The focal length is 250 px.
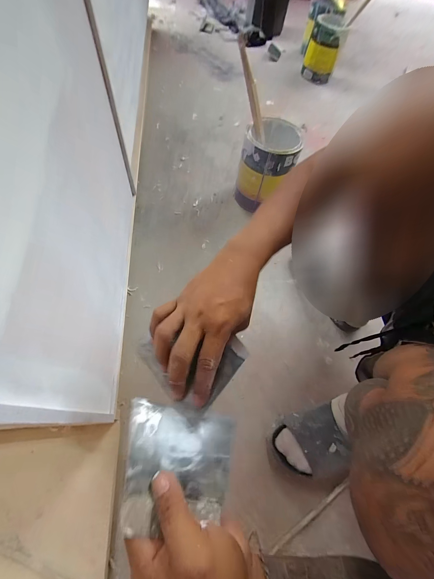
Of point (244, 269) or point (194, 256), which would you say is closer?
point (244, 269)

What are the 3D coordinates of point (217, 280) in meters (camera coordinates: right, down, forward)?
(0.000, -0.010, 0.270)

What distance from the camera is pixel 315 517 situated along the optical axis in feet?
1.494

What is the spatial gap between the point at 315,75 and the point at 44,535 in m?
1.948

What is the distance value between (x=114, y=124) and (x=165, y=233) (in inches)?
11.34

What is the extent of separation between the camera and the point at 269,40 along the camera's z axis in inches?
58.57

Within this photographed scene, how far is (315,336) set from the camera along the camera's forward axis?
24.91 inches

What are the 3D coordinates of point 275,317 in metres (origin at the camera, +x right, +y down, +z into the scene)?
(0.152, 0.073, 0.642)

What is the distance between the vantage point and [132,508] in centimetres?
19.5

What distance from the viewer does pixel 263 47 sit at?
1.505 m

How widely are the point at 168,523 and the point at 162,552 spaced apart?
19mm

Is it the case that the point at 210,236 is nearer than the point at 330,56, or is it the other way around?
the point at 210,236

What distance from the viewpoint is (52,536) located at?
399mm

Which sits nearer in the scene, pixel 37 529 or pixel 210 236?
pixel 37 529

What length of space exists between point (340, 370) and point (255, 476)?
0.303m

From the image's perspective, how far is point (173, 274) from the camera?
0.685 meters

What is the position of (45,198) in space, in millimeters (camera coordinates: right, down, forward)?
(-397, -210, 569)

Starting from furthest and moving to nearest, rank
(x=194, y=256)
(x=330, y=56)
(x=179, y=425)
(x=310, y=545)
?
(x=330, y=56) > (x=194, y=256) > (x=310, y=545) > (x=179, y=425)

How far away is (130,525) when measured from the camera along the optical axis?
187 mm

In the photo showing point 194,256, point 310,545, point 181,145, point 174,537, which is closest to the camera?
point 174,537

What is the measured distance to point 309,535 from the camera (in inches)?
17.78

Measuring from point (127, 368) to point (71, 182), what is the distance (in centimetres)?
44.8

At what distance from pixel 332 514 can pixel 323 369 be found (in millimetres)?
270
